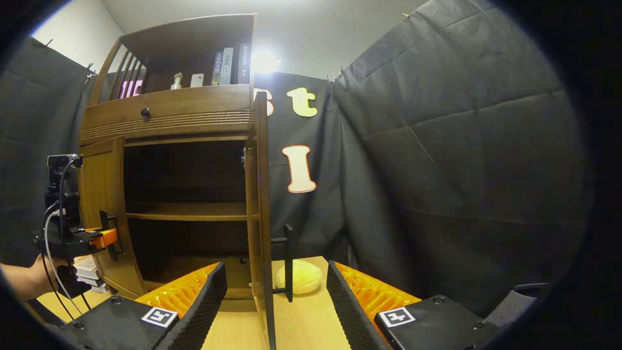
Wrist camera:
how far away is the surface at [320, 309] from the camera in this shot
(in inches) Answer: Estimated at 20.4 inches.
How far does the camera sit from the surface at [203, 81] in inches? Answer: I'd estimate 27.6 inches.
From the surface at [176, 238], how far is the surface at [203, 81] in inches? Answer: Around 32.1 inches, point to point.
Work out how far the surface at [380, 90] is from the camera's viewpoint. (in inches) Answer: Estimated at 36.2 inches.
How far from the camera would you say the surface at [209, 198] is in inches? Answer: That's 30.8 inches.
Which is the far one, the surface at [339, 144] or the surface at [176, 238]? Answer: The surface at [339, 144] is further away.
